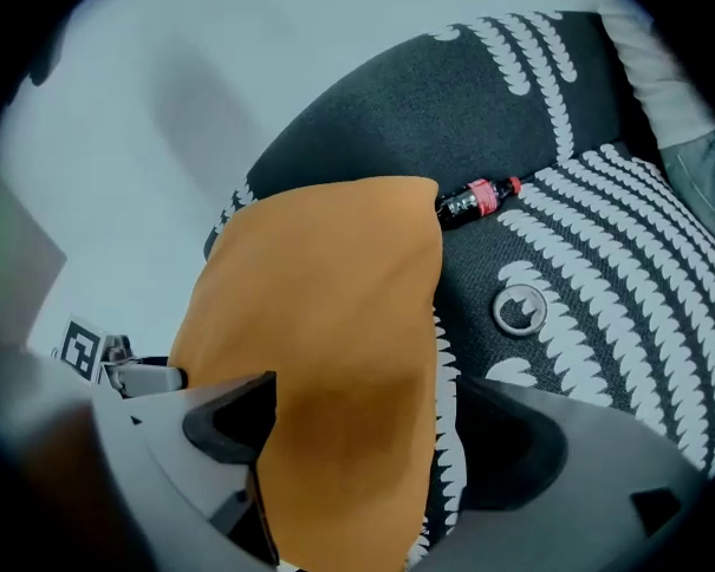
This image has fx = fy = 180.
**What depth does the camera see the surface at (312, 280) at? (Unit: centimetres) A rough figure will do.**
17 cm

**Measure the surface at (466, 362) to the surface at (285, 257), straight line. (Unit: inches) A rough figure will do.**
9 in

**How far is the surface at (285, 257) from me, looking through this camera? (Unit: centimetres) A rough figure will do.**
18 cm

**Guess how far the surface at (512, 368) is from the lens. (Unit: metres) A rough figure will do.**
0.14 m

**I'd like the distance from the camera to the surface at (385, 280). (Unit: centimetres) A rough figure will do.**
16 cm

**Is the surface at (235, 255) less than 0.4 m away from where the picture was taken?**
Yep

